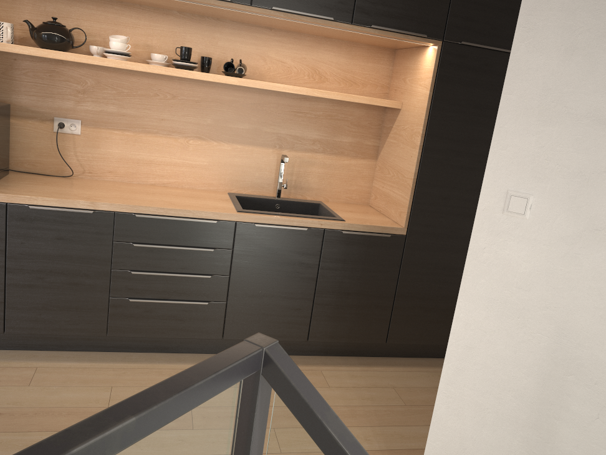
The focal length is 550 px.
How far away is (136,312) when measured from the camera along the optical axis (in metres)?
2.98

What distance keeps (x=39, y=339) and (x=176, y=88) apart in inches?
62.9

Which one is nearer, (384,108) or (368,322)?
(368,322)

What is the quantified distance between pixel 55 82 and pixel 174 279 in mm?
1320

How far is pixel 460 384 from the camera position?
1943 mm

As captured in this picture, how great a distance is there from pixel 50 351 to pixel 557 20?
2.80m

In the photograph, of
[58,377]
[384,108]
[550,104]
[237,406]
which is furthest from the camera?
[384,108]

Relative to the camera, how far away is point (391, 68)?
356 cm

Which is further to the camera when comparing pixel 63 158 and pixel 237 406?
pixel 63 158

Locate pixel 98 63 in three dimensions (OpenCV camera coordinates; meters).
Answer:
(-1.08, -0.87, 2.93)

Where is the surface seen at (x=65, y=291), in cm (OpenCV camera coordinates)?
(-123, 33, 286)

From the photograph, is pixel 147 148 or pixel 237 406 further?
pixel 147 148

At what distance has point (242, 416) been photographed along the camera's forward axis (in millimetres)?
1185

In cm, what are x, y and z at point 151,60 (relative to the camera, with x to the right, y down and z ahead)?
(-88, -97, 322)

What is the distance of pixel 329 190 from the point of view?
368cm

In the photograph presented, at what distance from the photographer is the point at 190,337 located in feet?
10.1

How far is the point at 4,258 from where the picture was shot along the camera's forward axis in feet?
9.02

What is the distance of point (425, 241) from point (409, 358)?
2.56 ft

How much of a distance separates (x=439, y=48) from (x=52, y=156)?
229 cm

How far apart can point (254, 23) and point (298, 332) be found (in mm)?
1821

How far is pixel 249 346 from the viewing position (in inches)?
44.4

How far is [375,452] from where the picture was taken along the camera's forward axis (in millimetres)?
2508

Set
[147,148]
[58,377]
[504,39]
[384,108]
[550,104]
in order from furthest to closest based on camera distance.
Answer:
[384,108] → [147,148] → [504,39] → [58,377] → [550,104]
